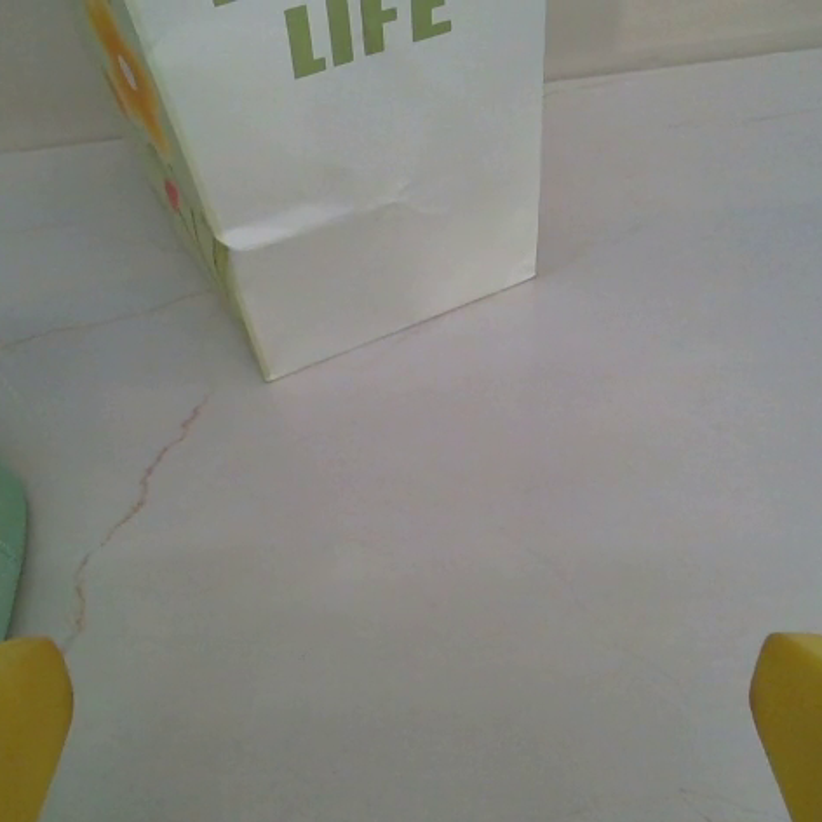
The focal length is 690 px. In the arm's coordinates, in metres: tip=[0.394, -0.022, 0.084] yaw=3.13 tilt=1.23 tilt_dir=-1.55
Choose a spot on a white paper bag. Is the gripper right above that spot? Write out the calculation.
White paper bag: pixel (343, 148)
Going straight down, the gripper lands at: (435, 814)
Gap right in the image ≈ -0.016 m
Gap up in the image ≈ 0.148 m
Image right, in the arm's axes = (cos(yaw), sin(yaw)) = (cos(3.13), sin(3.13)) = (-1.000, 0.012)
Image up, in the arm's axes = (-sin(yaw), cos(yaw)) = (-0.012, -1.000)
Move = gap right × image right + gap up × image up = -0.016 × (-1.000, 0.012) + 0.148 × (-0.012, -1.000) = (0.014, -0.148) m
Goal = tip + move = (0.394, -0.022) + (0.014, -0.148) = (0.408, -0.170) m
Distance to move = √(0.014² + (-0.148)²) = 0.149 m
Lined up (within 0.02 m)? 0.149 ≥ 0.02, so no
